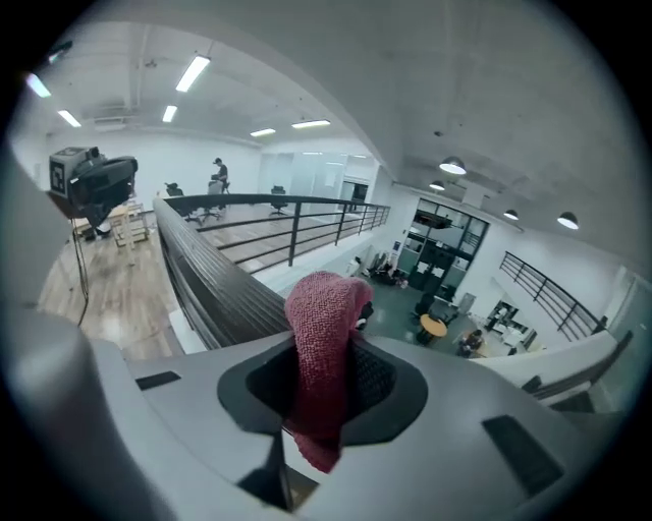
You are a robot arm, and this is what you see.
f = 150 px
**In this image, which is closer: the spot at 293,131 or the spot at 468,275? Reply in plain English.**
Of the two, the spot at 293,131 and the spot at 468,275, the one nearest the camera is the spot at 293,131.

**Could you estimate how far the spot at 429,159 is from the camera, in centimeters? Reply in plain English.**
The spot at 429,159 lies at roughly 424 centimetres from the camera.

**Which sits closer to the camera, the spot at 378,167 or the spot at 444,248, in this frame? Reply in plain English.**
Between the spot at 378,167 and the spot at 444,248, the one closer to the camera is the spot at 378,167.

**camera to the spot at 425,280 distance pls
Report lengths in centimeters. Reply in plain English.**
From the lens, the spot at 425,280 is about 726 centimetres away.

